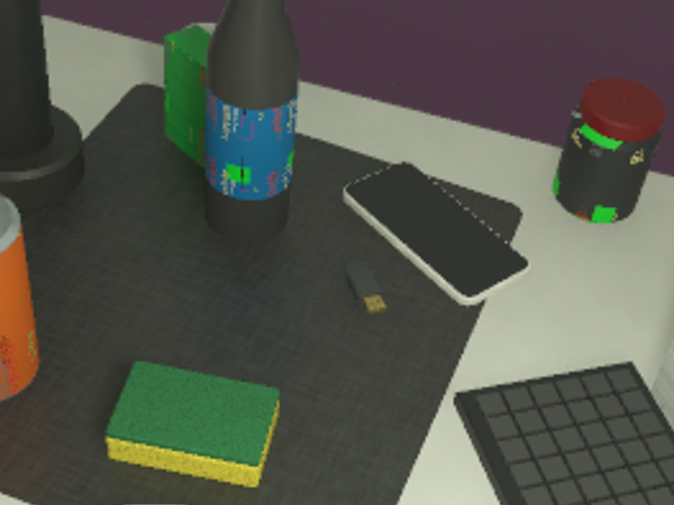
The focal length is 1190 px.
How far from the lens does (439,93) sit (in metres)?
2.66

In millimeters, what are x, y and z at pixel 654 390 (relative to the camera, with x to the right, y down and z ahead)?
(212, 92, 779)

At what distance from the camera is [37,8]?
31.26 inches

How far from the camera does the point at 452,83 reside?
8.834 ft

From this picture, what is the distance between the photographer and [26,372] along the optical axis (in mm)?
735

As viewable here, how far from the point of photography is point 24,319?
2.328 ft

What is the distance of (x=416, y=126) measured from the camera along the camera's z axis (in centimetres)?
98.3

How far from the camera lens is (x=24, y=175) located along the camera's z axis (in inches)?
33.02

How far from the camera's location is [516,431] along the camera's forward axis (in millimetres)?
734

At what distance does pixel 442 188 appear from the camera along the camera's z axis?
0.91m

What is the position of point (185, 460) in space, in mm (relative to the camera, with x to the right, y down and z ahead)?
(-88, 121, 696)

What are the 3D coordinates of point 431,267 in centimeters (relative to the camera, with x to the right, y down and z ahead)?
(6.7, 1.1, 84.7)
